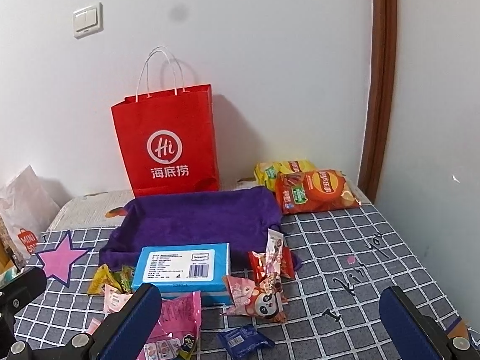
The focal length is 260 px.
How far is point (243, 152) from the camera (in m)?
0.72
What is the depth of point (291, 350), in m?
0.32
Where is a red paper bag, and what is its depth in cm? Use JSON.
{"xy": [163, 130], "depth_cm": 51.5}
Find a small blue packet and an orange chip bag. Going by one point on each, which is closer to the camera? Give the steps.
Small blue packet: pixel (240, 342), depth ≈ 31.5 cm
Orange chip bag: pixel (319, 190), depth ≈ 58.7 cm
Depths: 31.5 < 58.7
Answer: small blue packet
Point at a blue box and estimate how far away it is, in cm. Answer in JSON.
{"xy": [180, 270], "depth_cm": 37.1}
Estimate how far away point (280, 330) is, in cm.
35.1
